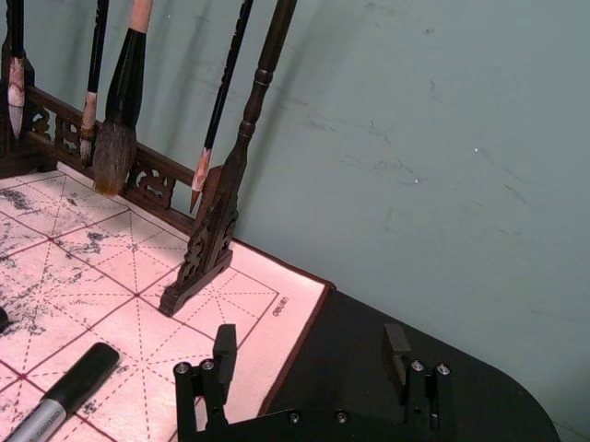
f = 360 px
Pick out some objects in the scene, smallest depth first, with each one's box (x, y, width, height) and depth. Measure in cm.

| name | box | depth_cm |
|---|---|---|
| black marker pen | [4, 343, 115, 99] | 22.4 |
| calligraphy brush | [92, 0, 61, 196] | 30.5 |
| white calligraphy practice mat | [0, 164, 330, 278] | 32.2 |
| calligraphy brush | [80, 0, 29, 167] | 32.9 |
| calligraphy brush | [7, 0, 18, 139] | 34.1 |
| wooden brush stand | [0, 0, 296, 316] | 40.5 |

